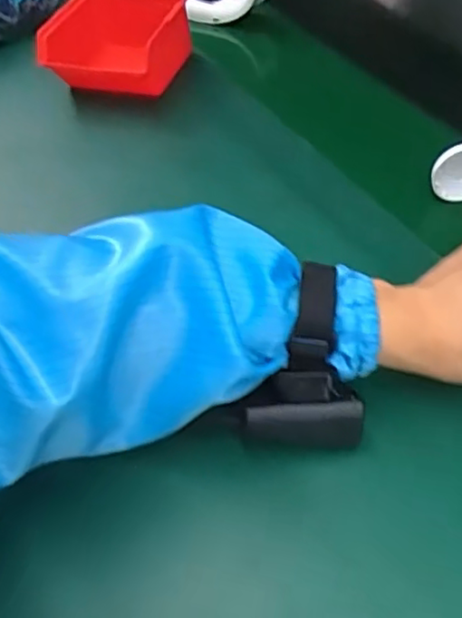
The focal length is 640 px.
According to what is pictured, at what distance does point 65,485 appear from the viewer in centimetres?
36.8

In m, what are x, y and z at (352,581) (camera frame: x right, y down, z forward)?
(0.065, 0.145, 0.336)

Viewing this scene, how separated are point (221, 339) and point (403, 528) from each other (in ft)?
0.487

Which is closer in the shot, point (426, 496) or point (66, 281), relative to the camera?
point (66, 281)

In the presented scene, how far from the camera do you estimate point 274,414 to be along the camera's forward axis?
1.156 ft

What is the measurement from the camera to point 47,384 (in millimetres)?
302

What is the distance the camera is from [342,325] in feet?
1.136

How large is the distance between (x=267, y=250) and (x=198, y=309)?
5.7 centimetres

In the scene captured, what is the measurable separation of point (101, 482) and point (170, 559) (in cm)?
5.9

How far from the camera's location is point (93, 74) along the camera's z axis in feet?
2.199

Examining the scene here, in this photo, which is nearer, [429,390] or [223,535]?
[223,535]

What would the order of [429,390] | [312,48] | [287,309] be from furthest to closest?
[312,48], [429,390], [287,309]

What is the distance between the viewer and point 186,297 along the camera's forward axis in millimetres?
323

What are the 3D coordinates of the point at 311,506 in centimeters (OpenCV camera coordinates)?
(4.6, 11.2, 35.9)

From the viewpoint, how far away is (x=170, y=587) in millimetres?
342

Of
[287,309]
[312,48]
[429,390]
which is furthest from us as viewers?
[312,48]

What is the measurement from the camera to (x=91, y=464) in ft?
1.220

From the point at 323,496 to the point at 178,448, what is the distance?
0.292 ft

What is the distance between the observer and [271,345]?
34.2 centimetres

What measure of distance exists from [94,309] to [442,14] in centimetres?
140.7

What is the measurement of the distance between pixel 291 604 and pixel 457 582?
0.088 m

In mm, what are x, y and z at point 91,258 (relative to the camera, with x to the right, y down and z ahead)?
(-69, -25, 322)
